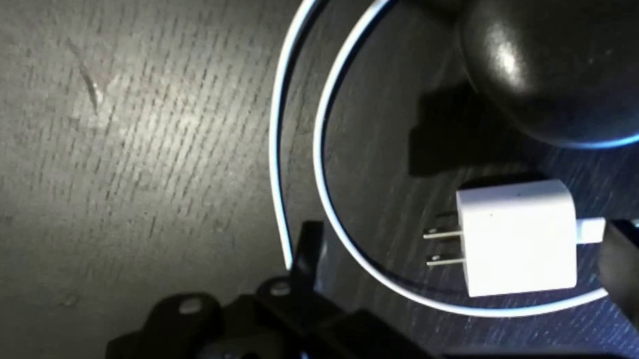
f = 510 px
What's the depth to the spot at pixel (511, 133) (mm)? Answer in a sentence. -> Looking through the camera, the spot at pixel (511, 133) is about 201 mm away.
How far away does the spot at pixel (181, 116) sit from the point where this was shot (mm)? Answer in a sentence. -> The distance between the lens and the spot at pixel (181, 116) is 221 mm.
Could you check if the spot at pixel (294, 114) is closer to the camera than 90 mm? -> Nope.
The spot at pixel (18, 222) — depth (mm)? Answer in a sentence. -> The spot at pixel (18, 222) is at a depth of 250 mm.
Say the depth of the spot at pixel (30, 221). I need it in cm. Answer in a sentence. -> In this image, the depth of the spot at pixel (30, 221) is roughly 24.9 cm.
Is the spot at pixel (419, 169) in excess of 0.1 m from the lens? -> Yep.
